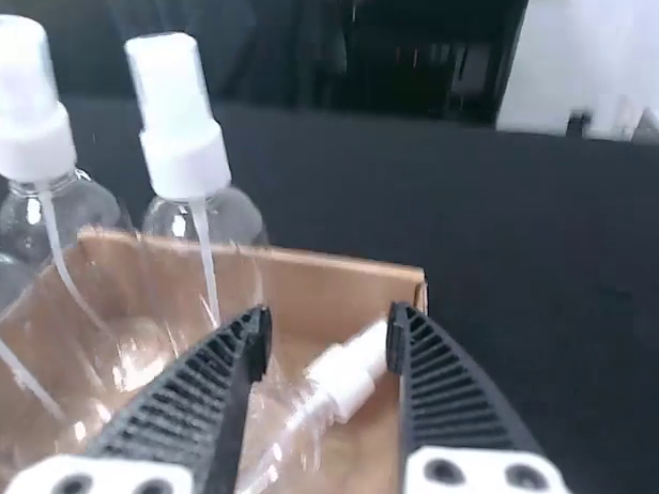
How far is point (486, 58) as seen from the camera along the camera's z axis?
6.207 ft

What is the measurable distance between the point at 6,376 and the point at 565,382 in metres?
0.221

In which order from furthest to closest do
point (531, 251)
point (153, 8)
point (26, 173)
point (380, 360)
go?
point (153, 8), point (531, 251), point (380, 360), point (26, 173)

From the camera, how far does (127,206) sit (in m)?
0.324

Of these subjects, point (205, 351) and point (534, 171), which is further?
point (534, 171)

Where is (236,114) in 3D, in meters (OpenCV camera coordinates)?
(-0.080, -0.114, 0.416)

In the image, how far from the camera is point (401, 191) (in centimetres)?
32.7

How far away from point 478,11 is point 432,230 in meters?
1.694

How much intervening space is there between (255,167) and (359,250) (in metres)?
0.118

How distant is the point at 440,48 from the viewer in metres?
1.729

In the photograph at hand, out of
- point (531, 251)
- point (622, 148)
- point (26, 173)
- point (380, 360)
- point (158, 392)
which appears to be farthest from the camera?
point (622, 148)

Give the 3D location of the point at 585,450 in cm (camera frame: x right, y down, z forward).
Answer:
(9.8, 7.8, 19.0)

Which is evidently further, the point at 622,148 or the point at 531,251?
the point at 622,148

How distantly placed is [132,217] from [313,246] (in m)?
0.124

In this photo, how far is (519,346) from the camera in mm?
230

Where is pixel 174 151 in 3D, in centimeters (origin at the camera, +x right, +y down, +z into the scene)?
(-4.2, -2.6, 13.0)

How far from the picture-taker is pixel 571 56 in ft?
5.539

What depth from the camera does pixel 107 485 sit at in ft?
0.239

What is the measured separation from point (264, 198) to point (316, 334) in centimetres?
13.1

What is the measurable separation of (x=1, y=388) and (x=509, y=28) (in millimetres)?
1956

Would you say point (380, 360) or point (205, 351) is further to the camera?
point (380, 360)

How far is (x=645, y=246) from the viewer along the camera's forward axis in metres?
0.280

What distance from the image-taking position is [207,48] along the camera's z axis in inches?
23.40
